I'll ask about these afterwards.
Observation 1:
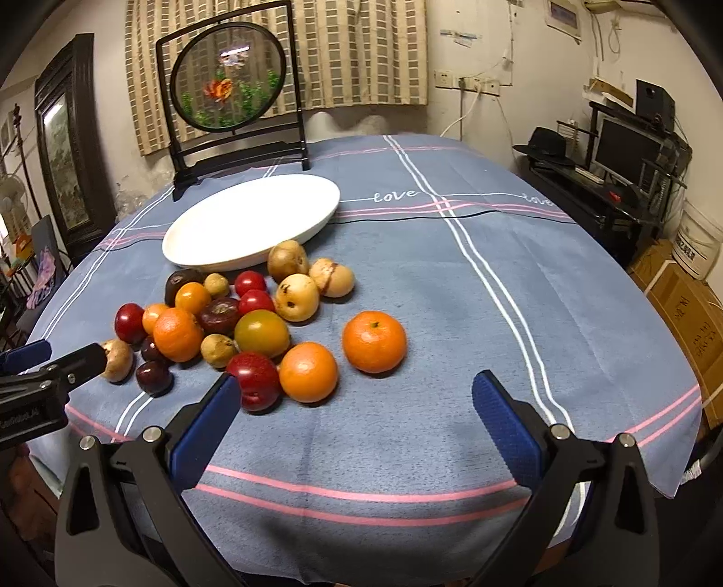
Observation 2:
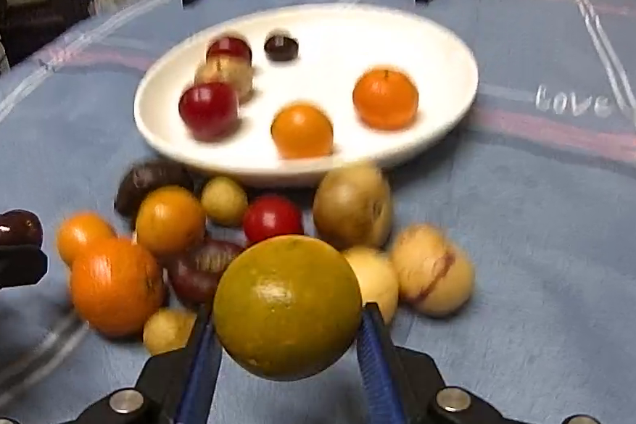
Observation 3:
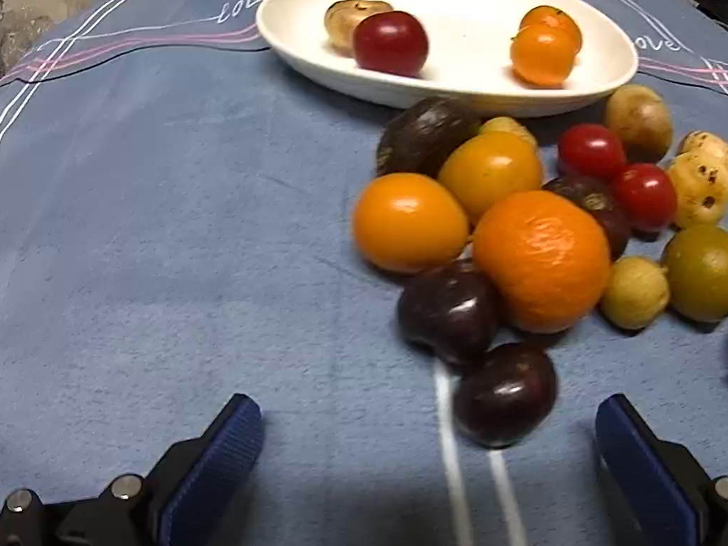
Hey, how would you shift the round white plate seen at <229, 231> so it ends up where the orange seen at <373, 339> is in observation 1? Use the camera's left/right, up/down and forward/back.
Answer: 19.3 cm to the right, 11.9 cm down, 18.7 cm back
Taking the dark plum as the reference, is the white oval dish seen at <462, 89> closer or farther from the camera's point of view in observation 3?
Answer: farther
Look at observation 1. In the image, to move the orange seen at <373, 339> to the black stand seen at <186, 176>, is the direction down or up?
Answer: up
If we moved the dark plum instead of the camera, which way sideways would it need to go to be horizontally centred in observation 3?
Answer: left
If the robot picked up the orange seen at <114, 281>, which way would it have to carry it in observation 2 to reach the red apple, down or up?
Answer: up
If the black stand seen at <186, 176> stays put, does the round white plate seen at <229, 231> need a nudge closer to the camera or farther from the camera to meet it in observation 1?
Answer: farther
